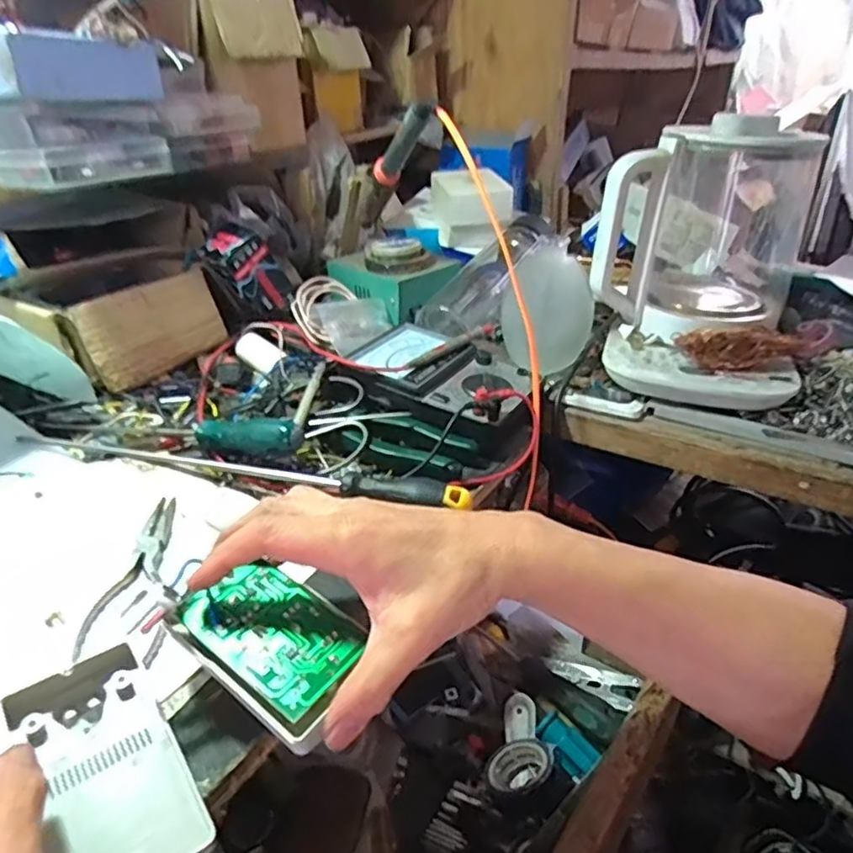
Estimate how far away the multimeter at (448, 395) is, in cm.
58.4
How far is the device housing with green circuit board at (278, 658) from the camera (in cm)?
32.7
